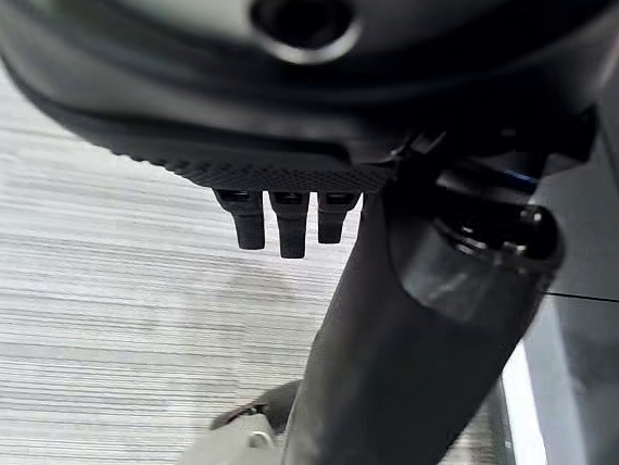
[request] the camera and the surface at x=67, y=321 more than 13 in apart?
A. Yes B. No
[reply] A
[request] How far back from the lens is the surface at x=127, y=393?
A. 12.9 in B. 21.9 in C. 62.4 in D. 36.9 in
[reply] B
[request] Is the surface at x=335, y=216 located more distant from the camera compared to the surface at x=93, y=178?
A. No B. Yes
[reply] A
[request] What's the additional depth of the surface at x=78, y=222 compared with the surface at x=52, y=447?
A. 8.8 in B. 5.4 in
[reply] B
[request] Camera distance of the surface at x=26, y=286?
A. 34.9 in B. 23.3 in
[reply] B
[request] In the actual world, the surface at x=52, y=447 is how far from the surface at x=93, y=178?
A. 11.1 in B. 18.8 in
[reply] B
